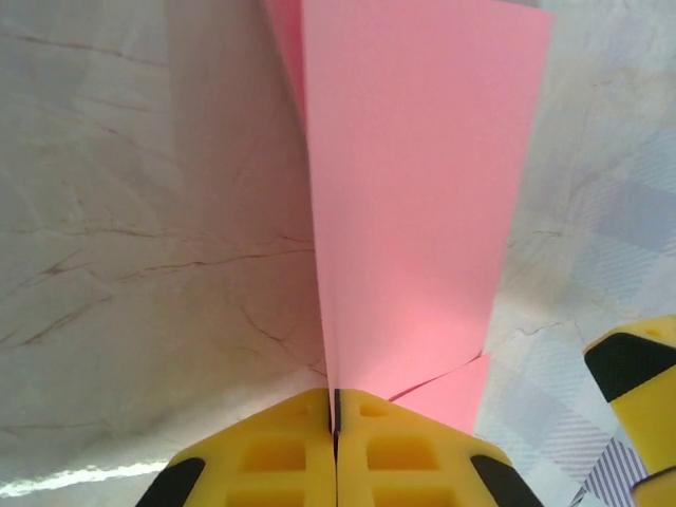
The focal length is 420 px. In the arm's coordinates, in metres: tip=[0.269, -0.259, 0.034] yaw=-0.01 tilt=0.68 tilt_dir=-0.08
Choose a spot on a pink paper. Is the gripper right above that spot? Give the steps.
Pink paper: pixel (420, 90)
Where the gripper would land: (293, 370)
Offset right in the image ≈ 0.035 m
Offset up in the image ≈ 0.063 m
Image right, in the arm's axes = (cos(yaw), sin(yaw)) = (cos(-0.01), sin(-0.01)) = (1.000, -0.010)
Image up, in the arm's axes = (-sin(yaw), cos(yaw)) = (0.010, 1.000)
Move = offset right × image right + offset up × image up = 0.035 × (1.000, -0.010) + 0.063 × (0.010, 1.000) = (0.036, 0.063) m
Goal = tip + move = (0.269, -0.259) + (0.036, 0.063) = (0.305, -0.196) m
Distance to move = √(0.036² + 0.063²) = 0.073 m
Lined up (within 0.02 m)? 0.073 ≥ 0.02, so no
